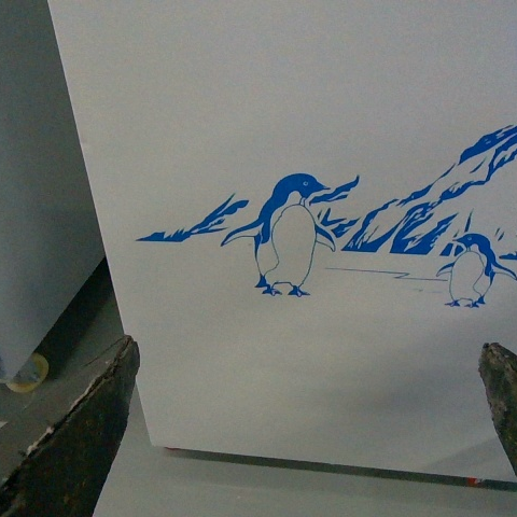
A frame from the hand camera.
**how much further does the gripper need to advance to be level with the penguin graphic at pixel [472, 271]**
0.247 metres

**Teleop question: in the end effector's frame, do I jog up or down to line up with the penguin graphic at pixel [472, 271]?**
down

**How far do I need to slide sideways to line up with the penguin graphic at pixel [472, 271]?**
right by 0.170 metres

